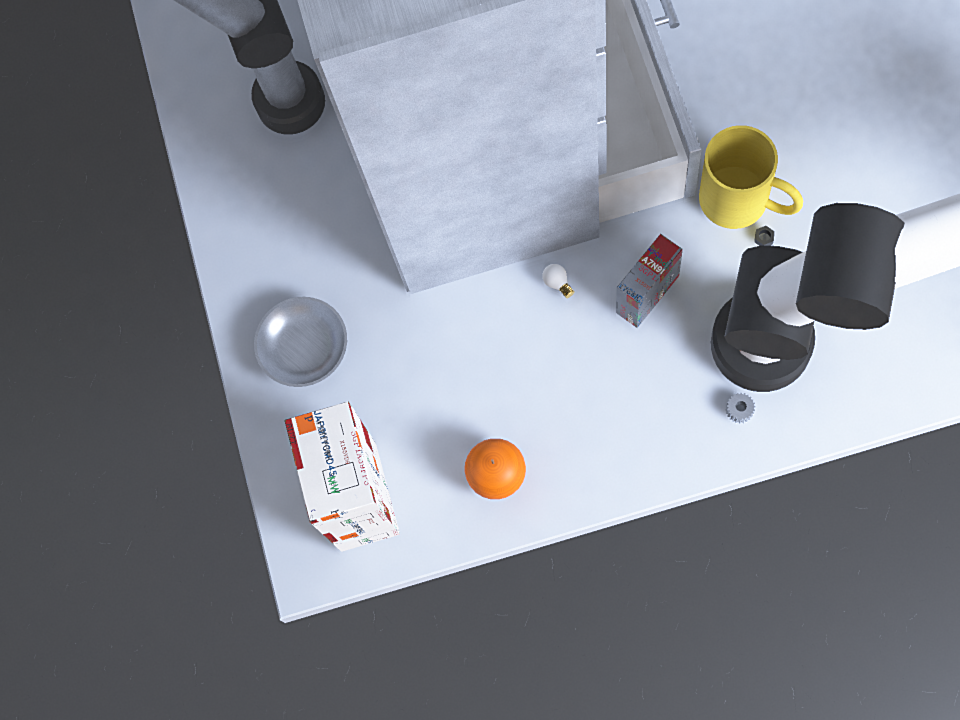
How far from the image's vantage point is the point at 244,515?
236.6 centimetres

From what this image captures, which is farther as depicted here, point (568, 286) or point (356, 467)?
point (568, 286)

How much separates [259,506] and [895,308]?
68.7 cm

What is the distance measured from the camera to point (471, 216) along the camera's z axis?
4.719 feet

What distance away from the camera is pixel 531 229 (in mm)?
1513

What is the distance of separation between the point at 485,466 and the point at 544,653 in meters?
0.869

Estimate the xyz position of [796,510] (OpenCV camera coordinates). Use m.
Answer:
(0.487, 0.231, 2.296)

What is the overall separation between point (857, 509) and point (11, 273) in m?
1.438

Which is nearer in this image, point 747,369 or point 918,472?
point 747,369

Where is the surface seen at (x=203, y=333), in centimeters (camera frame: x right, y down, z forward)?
(-45.5, -4.4, 245.9)

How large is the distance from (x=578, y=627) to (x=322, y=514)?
100.0cm

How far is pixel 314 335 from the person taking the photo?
158.1 cm

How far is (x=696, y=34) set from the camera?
1.647m

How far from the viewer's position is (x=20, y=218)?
100.22 inches

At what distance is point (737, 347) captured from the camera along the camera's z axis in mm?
1429

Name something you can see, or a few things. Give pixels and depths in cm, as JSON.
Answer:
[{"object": "box", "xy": [341, 477], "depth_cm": 136.4}, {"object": "gear", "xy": [743, 402], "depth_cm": 151.3}]

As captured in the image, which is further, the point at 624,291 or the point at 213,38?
the point at 213,38

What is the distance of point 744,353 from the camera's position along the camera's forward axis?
1.498 meters
